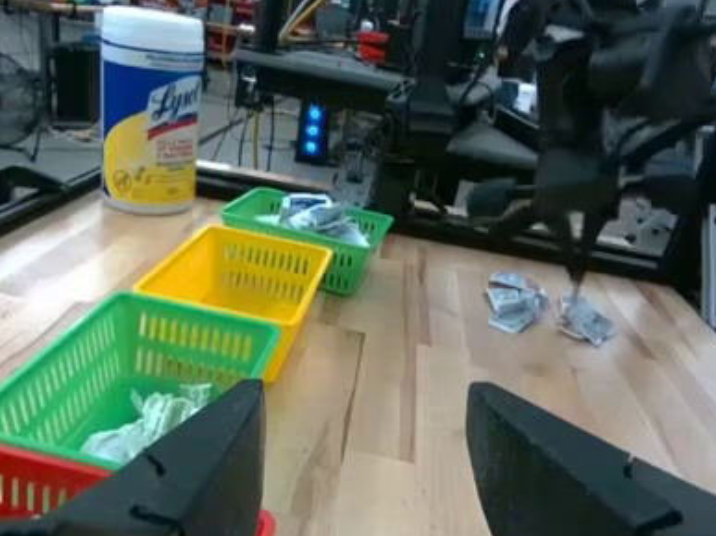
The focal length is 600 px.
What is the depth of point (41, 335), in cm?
46.0
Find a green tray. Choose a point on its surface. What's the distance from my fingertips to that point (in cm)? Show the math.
Where the fingertips would meet: at (371, 407), depth: about 11.0 cm
Green tray: at (259, 202), depth: about 69.3 cm
Ahead = object depth - fingertip depth = 69.3 - 11.0 = 58.3 cm
Right of the fingertips: about -7.5 cm
Down from the fingertips: about -13.5 cm
Total distance = sqrt(ahead^2 + right^2 + down^2) = sqrt(58.3^2 + (-7.5)^2 + (-13.5)^2) = 60.3 cm
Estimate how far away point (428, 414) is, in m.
0.44
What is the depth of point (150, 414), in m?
0.37
